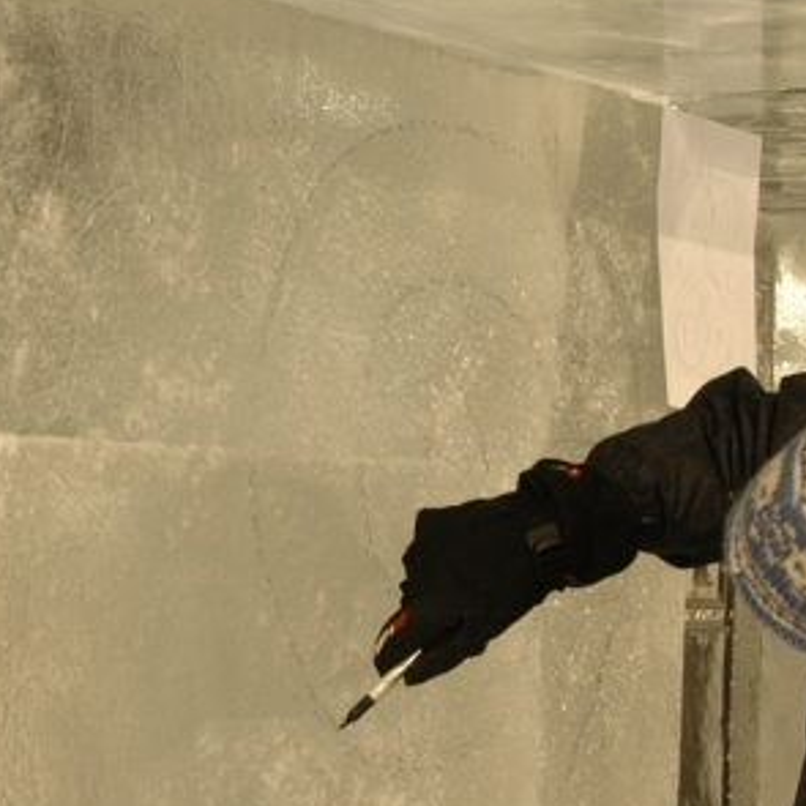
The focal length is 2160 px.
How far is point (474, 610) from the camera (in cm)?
148.3
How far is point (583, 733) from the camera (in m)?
1.798
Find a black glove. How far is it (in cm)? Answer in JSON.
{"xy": [504, 564], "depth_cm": 150.3}
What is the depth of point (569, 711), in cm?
178.0
